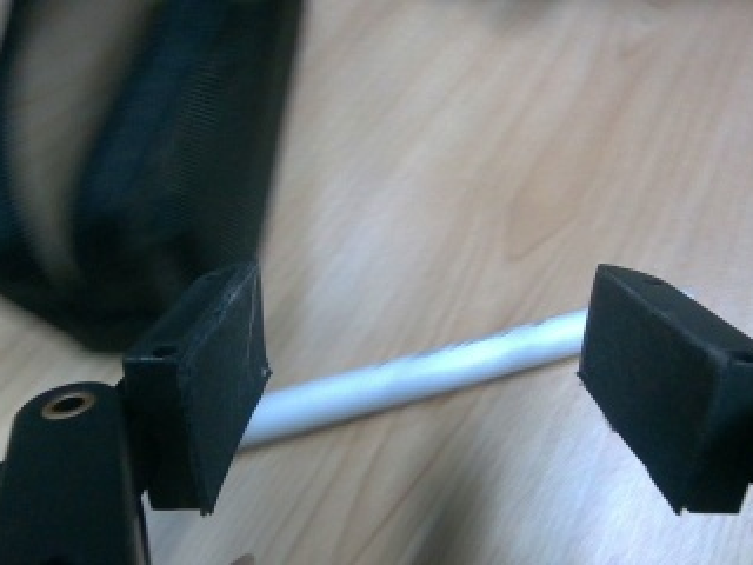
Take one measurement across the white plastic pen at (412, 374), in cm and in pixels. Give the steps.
Physical size ≈ 1.3 cm
Edges: (407, 355), (419, 399)
Size in pixels = √((419 - 407)² + (399 - 355)²) = 46 px
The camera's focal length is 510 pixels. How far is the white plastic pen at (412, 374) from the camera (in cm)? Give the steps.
Depth = focal length × physical size / size in pixels = 510 × 1.3 / 46 = 14.4 cm
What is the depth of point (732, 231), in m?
0.178
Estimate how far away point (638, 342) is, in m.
0.082
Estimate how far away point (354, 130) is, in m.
0.211
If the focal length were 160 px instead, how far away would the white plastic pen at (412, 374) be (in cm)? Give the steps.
Depth = focal length × physical size / size in pixels = 160 × 1.3 / 46 = 4.5 cm
